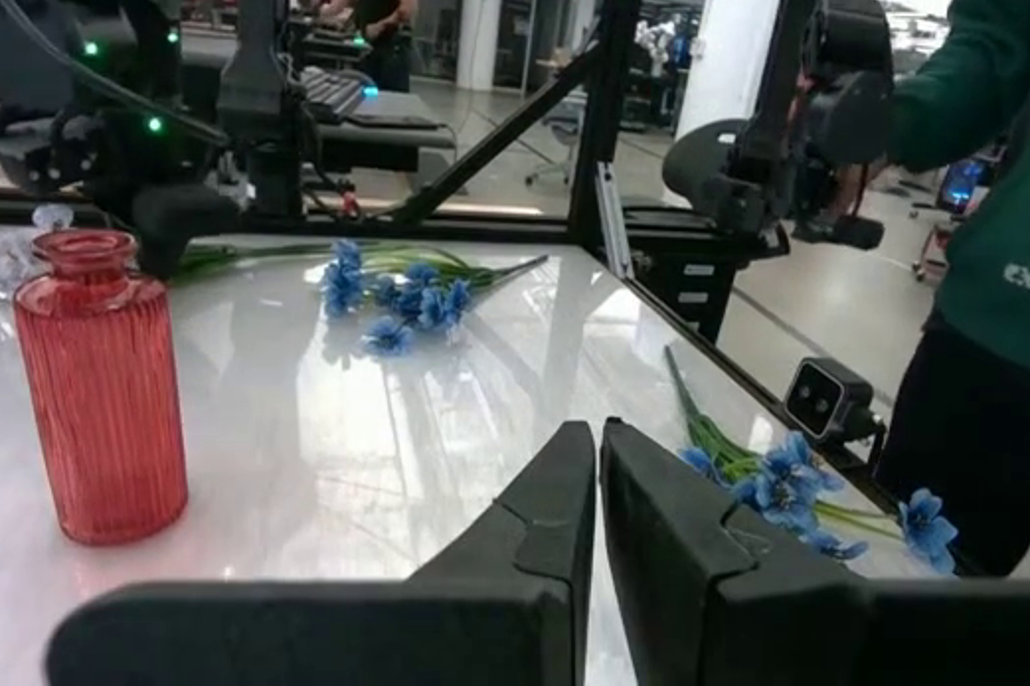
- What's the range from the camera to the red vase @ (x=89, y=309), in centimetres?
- 24.2 centimetres
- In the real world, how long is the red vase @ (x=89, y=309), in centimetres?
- 13.5 centimetres
